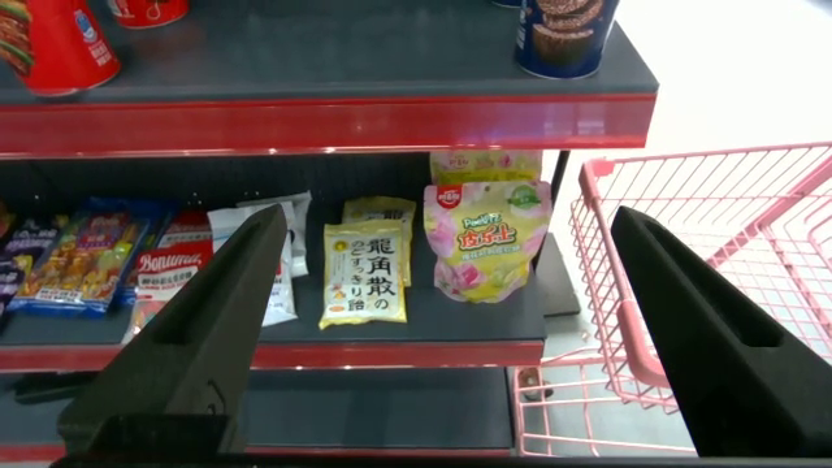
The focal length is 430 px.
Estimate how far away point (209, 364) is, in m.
0.078
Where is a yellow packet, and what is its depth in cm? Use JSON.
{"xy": [362, 245], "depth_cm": 71.9}
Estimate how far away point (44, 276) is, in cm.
69.5
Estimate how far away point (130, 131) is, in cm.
31.7
